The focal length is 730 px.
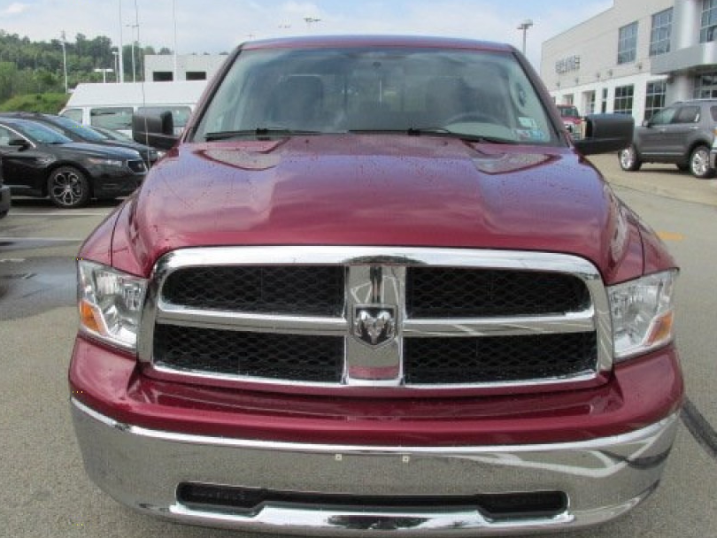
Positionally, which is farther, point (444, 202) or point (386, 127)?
point (386, 127)

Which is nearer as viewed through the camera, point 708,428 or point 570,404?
point 570,404

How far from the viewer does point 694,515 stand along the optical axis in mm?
2710

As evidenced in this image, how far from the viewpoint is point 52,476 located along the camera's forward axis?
2.97 metres

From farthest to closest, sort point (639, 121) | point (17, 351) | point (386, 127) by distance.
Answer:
point (639, 121), point (17, 351), point (386, 127)

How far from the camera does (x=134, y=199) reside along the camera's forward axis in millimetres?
2534

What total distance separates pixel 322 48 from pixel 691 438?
2.59 metres

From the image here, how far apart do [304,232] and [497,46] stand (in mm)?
2413

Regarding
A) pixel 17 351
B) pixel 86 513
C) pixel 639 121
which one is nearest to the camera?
pixel 86 513

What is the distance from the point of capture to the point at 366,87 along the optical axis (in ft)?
11.3

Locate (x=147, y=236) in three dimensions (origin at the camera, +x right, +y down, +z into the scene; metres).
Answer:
(-0.62, -0.09, 2.13)

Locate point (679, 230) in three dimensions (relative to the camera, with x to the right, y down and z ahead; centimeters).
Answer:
(431, -52, 986)

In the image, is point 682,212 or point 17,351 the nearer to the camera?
point 17,351

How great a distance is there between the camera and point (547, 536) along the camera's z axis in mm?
2575

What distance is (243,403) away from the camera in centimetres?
199

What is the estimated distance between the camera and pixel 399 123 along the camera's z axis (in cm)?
328

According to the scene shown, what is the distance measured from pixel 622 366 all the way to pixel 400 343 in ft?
2.16

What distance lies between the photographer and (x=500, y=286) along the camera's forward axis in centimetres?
202

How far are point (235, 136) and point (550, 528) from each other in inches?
82.1

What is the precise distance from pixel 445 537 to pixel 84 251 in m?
1.40

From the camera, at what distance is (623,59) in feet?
166

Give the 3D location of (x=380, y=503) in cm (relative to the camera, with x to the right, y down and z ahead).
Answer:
(6, 63, 196)

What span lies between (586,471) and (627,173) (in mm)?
19153
